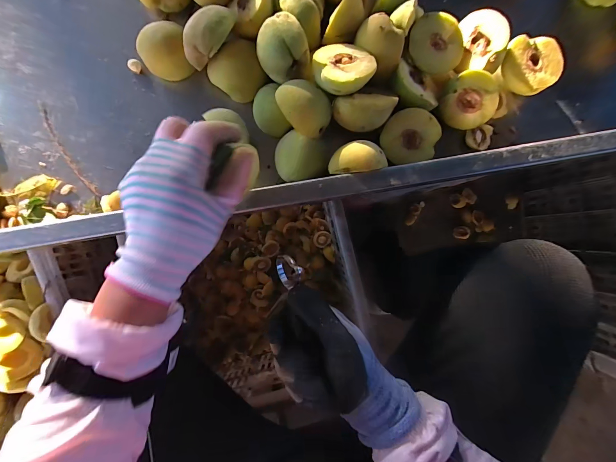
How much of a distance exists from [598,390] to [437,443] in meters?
0.811

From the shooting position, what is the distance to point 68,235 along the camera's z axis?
29.8 cm

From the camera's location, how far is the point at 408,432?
0.248 metres

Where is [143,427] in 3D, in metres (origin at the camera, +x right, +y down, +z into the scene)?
(-0.130, 0.155, 0.232)

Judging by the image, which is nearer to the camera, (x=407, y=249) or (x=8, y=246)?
(x=8, y=246)

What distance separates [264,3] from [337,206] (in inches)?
10.72

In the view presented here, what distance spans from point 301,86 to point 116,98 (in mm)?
232

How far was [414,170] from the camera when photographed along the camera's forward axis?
0.994 feet

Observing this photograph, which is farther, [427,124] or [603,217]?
[603,217]

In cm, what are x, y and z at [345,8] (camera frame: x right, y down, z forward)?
(3.9, -22.9, 30.4)

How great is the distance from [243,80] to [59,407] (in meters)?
0.330

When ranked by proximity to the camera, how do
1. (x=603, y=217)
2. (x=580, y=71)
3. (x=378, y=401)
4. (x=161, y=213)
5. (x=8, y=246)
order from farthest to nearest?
(x=603, y=217) → (x=580, y=71) → (x=8, y=246) → (x=378, y=401) → (x=161, y=213)

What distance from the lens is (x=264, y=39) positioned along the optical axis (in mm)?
297

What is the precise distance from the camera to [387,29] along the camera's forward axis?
0.296 meters

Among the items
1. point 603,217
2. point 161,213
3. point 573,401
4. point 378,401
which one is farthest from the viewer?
point 573,401

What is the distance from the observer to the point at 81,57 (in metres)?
0.358

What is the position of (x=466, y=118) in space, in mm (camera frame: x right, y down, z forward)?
(180, -128, 335)

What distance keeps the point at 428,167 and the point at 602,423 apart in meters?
0.947

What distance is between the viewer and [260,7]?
310mm

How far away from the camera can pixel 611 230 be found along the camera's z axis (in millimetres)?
553

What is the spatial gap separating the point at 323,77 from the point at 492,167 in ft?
0.636

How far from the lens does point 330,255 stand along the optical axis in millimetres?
569

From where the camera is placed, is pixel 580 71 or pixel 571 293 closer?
pixel 571 293
